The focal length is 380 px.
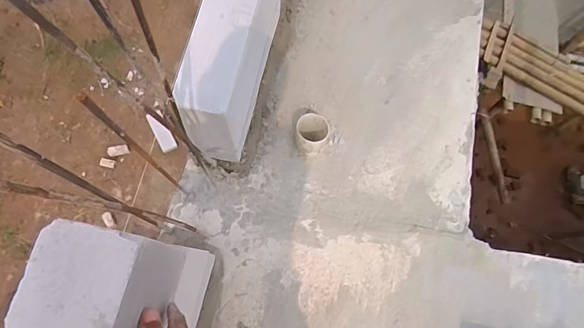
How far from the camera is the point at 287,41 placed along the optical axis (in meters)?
1.002

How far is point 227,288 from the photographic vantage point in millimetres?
831

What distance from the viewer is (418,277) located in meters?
0.856

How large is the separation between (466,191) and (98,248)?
827mm

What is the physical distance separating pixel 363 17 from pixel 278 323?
0.839 m

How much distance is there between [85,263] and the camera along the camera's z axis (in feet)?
1.215

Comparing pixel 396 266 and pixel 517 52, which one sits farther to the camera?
pixel 517 52

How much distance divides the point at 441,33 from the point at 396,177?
45.6cm

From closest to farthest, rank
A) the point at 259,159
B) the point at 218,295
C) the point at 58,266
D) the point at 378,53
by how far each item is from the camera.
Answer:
the point at 58,266 < the point at 218,295 < the point at 259,159 < the point at 378,53

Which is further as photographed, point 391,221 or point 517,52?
point 517,52

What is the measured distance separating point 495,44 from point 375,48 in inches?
75.09

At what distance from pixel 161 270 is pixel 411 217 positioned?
0.628 metres

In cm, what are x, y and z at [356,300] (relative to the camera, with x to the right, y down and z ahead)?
(14.2, 29.9, 83.5)

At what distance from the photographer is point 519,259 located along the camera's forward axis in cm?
86.2

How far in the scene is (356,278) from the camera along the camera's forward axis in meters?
0.848

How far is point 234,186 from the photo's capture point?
903mm

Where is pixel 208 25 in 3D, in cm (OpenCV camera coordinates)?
(-14.8, -24.5, 67.6)

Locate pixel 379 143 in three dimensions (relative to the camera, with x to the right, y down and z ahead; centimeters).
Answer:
(22.5, -5.2, 98.2)

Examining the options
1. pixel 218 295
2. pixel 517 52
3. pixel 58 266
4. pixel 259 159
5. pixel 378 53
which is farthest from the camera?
pixel 517 52

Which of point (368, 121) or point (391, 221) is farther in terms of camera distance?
point (368, 121)

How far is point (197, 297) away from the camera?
73.5 centimetres

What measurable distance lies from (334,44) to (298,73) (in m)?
0.139

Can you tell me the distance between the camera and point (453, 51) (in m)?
1.068
